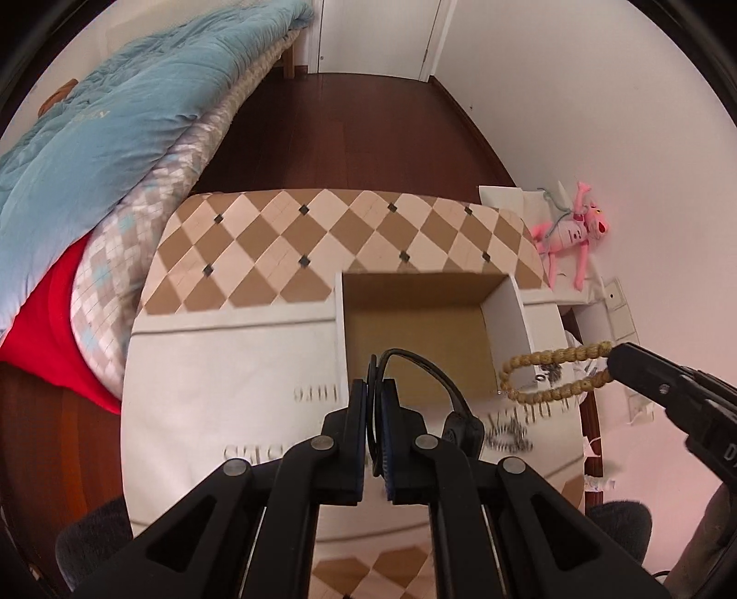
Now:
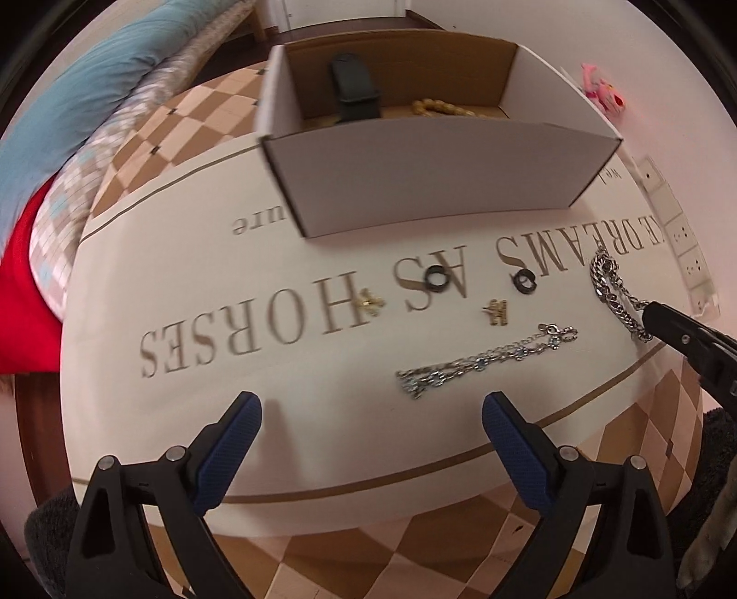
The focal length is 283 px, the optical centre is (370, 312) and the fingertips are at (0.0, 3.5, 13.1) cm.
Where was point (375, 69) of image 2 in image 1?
[404, 291]
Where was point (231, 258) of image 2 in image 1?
[293, 416]
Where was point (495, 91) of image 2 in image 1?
[481, 296]
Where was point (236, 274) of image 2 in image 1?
[297, 428]
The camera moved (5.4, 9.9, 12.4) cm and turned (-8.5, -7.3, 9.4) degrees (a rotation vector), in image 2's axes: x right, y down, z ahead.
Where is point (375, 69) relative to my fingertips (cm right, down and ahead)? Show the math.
In image 1: (404, 291)
Lens distortion: too large to triangulate
Depth: about 14.5 cm
Right of the camera: about 0.3 cm
Down from the camera: about -17.2 cm
Offset = (right, down, depth) - fingertips = (0.3, -17.2, 14.5) - (0.0, 3.5, 13.1) = (0.3, -20.7, 1.4) cm
Is that point where the fingertips would close? no
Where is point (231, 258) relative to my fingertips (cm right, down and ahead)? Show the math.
In image 1: (293, 416)
Lens distortion: too large to triangulate
Depth: about 14.8 cm
Right of the camera: about -8.1 cm
Down from the camera: about -3.1 cm
Offset = (right, down, depth) - fingertips = (-8.1, -3.1, 14.8) - (0.0, 3.5, 13.1) = (-8.1, -6.6, 1.7) cm
Is that point where the fingertips would close? no
